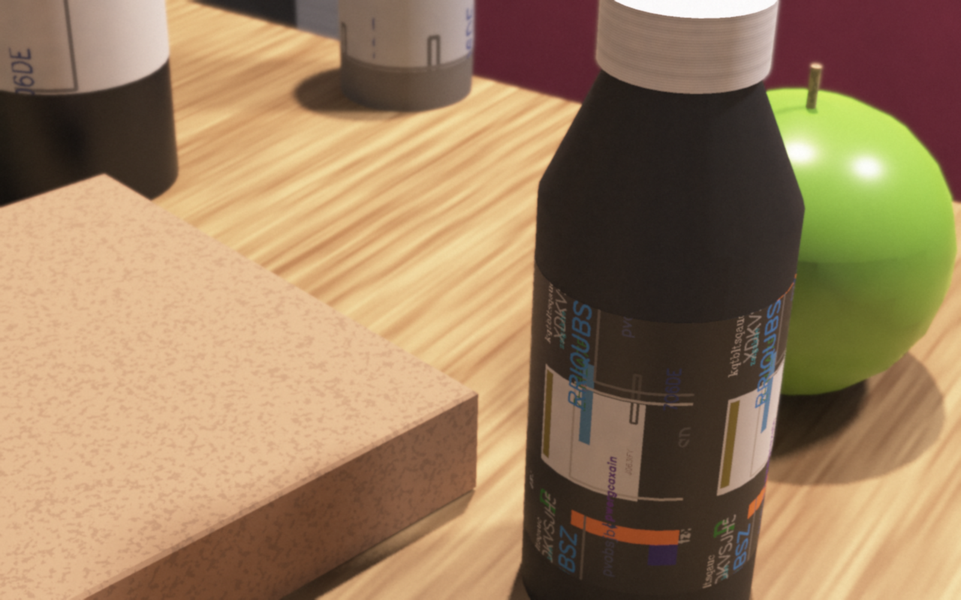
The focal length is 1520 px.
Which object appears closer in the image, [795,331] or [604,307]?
[604,307]

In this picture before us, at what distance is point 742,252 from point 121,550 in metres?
0.126

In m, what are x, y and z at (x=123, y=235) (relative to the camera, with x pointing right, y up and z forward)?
(-0.091, 0.016, 0.389)

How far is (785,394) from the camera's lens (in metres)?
0.368

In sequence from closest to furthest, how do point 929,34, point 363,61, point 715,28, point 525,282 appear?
1. point 715,28
2. point 525,282
3. point 363,61
4. point 929,34

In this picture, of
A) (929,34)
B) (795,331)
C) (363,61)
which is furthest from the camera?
(929,34)

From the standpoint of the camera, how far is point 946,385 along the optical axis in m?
0.385

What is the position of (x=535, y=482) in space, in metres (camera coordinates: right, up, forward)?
(0.011, -0.036, 0.297)

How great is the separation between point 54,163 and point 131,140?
23 mm

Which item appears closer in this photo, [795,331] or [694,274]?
[694,274]

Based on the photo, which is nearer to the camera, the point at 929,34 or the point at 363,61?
the point at 363,61

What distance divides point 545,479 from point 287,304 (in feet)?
0.315

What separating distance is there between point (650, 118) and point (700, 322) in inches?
1.43

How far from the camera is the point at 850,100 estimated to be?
0.366 meters

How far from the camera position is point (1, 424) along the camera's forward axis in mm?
316

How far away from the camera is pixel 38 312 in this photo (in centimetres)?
35.5

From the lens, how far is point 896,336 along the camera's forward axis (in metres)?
0.351

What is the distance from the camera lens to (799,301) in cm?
34.0

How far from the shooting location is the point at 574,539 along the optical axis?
29.1 cm

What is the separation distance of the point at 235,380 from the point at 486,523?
0.207 feet

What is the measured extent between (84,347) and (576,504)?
0.124 metres

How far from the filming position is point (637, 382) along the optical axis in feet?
0.880

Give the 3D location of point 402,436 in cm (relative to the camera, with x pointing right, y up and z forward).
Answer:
(-1.6, -2.9, 31.8)
